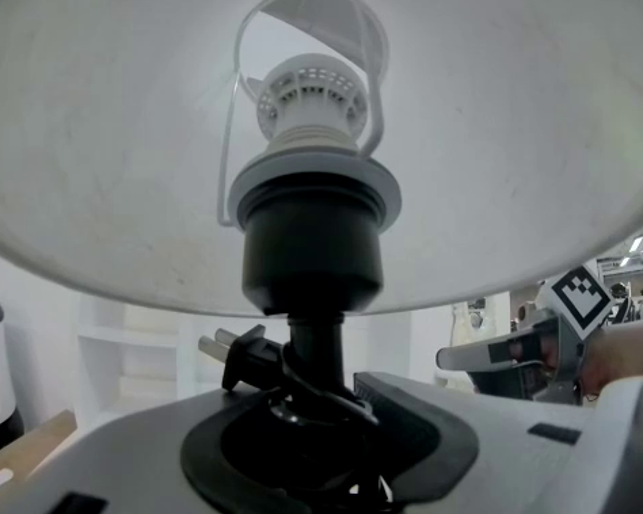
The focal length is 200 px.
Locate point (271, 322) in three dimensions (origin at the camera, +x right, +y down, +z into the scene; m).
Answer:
(-0.182, 0.235, 0.711)

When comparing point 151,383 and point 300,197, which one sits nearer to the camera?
point 300,197

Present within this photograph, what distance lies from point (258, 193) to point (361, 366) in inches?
35.40

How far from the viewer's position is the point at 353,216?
0.092 m

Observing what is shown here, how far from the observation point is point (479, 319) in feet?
4.241

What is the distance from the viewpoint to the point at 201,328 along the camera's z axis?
0.604 m

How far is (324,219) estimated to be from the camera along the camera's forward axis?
3.45 inches

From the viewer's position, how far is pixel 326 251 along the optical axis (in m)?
0.083

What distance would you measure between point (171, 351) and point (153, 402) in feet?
0.583

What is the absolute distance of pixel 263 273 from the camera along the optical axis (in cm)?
8.4

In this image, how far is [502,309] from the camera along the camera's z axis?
151.8cm

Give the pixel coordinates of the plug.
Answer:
(232,356)

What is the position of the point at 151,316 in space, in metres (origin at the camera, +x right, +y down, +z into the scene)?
(-0.559, 0.182, 0.543)

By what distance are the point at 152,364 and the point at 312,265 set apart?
2.561 feet

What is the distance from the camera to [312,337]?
85mm

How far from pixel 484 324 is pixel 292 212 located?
185.2 cm
